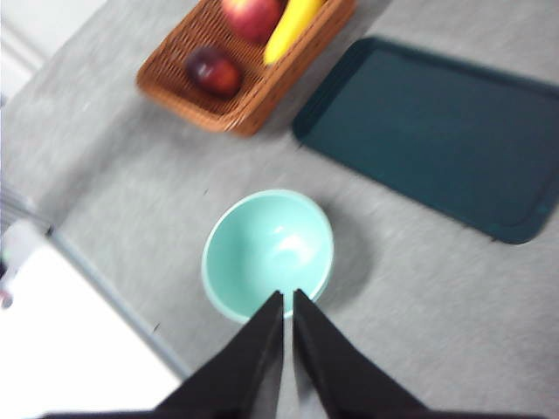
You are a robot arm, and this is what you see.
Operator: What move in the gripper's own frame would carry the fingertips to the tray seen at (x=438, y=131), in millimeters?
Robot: 150 millimetres to the right, 2 millimetres up and 288 millimetres forward
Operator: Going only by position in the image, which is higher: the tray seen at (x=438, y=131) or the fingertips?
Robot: the tray seen at (x=438, y=131)
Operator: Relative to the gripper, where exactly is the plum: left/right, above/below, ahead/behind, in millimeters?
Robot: 86 millimetres to the left, 53 millimetres up and 400 millimetres forward
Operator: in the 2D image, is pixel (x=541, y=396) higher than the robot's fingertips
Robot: no
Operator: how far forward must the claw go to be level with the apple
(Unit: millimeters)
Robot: about 433 millimetres
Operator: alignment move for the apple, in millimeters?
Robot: 40 millimetres to the left and 114 millimetres up
